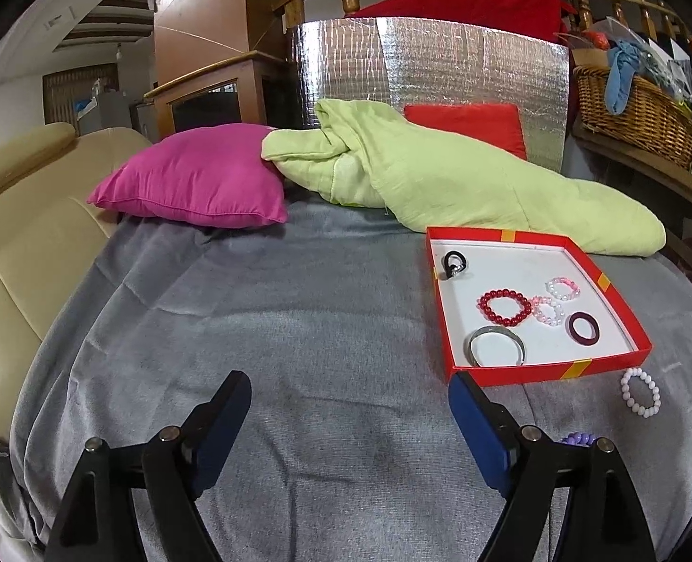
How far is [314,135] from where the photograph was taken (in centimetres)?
46.9

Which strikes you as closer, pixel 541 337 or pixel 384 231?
pixel 541 337

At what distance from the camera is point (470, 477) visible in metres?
0.16

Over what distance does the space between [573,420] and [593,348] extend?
0.342 ft

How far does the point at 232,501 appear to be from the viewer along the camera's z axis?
0.16 metres

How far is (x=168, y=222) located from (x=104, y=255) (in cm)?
14.5

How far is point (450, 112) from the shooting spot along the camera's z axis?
2.649ft

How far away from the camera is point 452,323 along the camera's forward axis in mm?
295

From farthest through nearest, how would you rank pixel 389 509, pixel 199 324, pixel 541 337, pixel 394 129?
1. pixel 394 129
2. pixel 199 324
3. pixel 541 337
4. pixel 389 509

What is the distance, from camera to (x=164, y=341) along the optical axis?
31.2cm

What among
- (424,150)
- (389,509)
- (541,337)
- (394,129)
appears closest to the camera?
(389,509)

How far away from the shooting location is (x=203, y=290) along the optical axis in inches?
15.52

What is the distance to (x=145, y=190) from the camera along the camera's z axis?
1.350 ft

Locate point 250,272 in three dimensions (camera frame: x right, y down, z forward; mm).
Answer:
(-146, -15, 427)

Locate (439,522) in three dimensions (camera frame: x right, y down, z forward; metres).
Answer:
(0.064, 0.163, 0.138)

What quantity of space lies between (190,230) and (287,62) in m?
0.77

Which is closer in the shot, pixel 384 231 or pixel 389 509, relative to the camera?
pixel 389 509

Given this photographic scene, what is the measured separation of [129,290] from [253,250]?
231mm

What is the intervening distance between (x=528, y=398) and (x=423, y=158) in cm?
37.0

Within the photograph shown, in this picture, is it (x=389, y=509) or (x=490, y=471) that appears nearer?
(x=490, y=471)

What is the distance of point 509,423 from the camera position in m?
0.07

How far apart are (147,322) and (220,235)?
239 millimetres

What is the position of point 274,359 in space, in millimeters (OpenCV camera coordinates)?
(-71, 78, 275)
